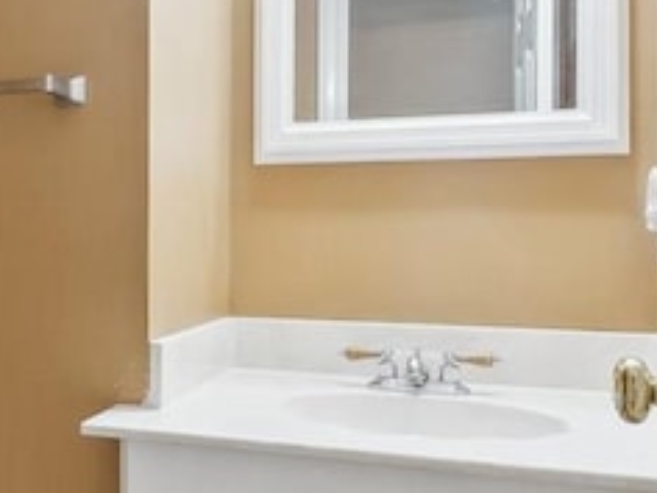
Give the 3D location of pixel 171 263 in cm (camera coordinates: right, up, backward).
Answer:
(-27, -3, -142)

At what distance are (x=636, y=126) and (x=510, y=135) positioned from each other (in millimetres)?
198

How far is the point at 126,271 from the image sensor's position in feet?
4.32

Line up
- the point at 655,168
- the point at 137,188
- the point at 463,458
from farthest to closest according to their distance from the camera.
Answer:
the point at 655,168
the point at 137,188
the point at 463,458

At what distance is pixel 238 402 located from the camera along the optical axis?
1.39 m

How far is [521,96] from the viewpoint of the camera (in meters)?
1.65

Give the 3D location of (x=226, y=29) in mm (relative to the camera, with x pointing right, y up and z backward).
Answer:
(-215, 447, -1724)

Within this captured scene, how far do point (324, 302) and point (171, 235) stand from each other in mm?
407

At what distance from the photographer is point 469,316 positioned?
5.48 ft

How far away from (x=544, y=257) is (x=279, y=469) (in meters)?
0.73

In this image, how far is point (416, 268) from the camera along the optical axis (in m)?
1.69

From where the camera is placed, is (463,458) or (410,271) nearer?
(463,458)

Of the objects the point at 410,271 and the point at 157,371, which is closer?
the point at 157,371

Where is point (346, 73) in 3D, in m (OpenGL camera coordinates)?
(0.02, 0.34, -1.70)

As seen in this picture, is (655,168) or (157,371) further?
(655,168)

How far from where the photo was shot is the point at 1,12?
1362 millimetres

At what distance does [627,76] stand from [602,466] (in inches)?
30.1

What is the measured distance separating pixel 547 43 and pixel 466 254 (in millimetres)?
401

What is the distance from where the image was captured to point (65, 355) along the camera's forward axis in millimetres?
1333

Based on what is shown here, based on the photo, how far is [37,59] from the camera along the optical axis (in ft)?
4.43

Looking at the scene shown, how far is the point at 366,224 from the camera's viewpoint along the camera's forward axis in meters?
1.70

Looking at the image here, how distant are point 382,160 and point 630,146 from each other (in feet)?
1.34

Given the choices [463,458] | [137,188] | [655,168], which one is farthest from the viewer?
[655,168]
